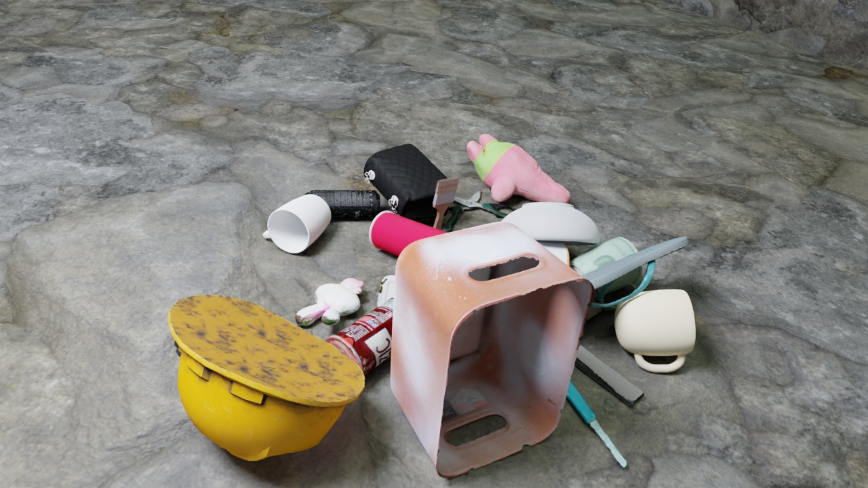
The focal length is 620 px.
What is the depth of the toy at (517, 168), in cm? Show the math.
Opposite edges: (484, 134), (558, 202)
Real size ≈ 20.7 cm
Size in the image = √((558 - 484)² + (202 - 134)²) = 100 px
Distance from the camera = focal length · real size / size in the image = 620 · 20.7 / 100 = 128.3 cm
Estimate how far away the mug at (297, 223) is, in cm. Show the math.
Opposite edges: (322, 198), (276, 245)
Real size ≈ 11.5 cm
Size in the image = √((322 - 276)² + (245 - 198)²) = 66 px
Distance from the camera = focal length · real size / size in the image = 620 · 11.5 / 66 = 108.0 cm
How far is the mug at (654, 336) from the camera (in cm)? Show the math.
Opposite edges: (655, 289), (654, 373)
Real size ≈ 12.3 cm
Size in the image = √((655 - 654)² + (373 - 289)²) = 84 px
Distance from the camera = focal length · real size / size in the image = 620 · 12.3 / 84 = 90.8 cm
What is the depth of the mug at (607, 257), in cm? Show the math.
Opposite edges: (572, 268), (638, 250)
Real size ≈ 11.2 cm
Size in the image = √((638 - 572)² + (268 - 250)²) = 68 px
Distance from the camera = focal length · real size / size in the image = 620 · 11.2 / 68 = 102.1 cm
